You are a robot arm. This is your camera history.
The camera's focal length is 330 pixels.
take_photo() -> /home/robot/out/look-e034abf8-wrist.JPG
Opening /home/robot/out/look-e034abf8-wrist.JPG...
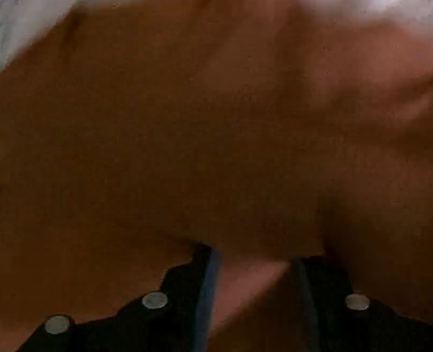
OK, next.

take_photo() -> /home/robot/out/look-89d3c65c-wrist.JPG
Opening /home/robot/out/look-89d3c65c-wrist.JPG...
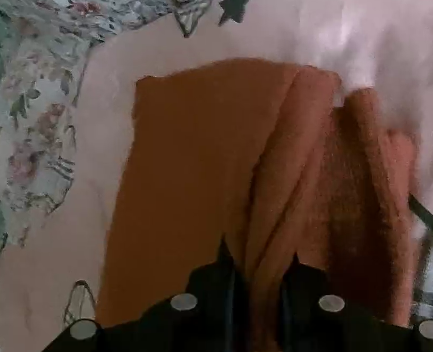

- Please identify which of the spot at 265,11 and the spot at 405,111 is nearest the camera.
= spot at 405,111
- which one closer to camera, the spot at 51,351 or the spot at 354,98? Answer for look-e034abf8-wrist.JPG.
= spot at 51,351
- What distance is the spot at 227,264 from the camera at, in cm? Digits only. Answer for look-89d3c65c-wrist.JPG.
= 9.7
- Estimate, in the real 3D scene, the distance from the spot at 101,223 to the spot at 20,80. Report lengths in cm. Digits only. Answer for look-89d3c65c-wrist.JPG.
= 40.0
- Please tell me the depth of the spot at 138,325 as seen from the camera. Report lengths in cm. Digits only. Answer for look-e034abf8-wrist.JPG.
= 7.7
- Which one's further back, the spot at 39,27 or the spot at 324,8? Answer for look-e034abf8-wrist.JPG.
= spot at 39,27
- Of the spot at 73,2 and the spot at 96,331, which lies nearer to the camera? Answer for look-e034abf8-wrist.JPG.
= spot at 96,331
